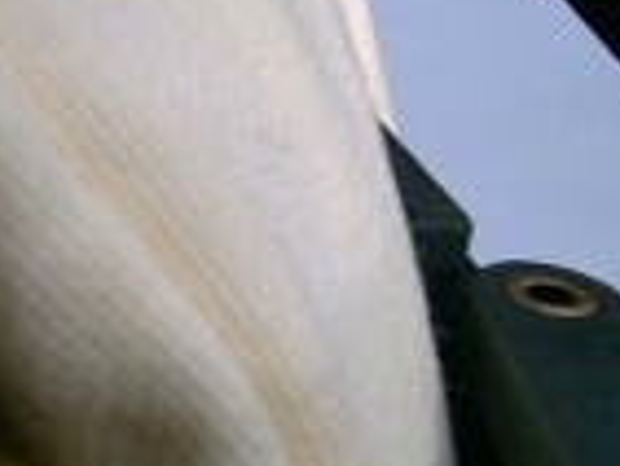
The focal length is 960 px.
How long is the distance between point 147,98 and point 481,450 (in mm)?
40

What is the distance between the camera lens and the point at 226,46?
72mm

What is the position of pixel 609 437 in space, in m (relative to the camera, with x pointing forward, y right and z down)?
(0.071, 0.019, 0.014)

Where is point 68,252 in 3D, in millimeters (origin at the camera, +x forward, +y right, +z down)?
(59, -15, 1)

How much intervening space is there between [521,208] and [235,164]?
0.443 m

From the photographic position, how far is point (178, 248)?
6.4 cm

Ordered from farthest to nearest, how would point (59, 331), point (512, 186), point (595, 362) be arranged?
point (512, 186)
point (595, 362)
point (59, 331)

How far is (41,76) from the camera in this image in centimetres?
6.1

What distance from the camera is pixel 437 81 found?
518 mm

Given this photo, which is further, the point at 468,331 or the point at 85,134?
the point at 468,331

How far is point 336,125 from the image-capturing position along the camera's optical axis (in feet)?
0.260

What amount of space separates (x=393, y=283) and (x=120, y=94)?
0.027m

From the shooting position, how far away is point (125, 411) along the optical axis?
0.061m

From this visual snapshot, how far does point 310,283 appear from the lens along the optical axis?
0.230ft

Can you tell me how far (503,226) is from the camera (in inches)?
19.15

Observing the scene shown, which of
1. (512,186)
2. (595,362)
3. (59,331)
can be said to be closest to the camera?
(59,331)

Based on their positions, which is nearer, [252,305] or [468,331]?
[252,305]

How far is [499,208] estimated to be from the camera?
49.0cm

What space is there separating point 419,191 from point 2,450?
5.0 cm

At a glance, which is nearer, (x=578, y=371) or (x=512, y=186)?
(x=578, y=371)

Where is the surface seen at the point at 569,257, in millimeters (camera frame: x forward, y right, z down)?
(501, 119, 11)

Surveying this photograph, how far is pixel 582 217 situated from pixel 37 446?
0.483 meters
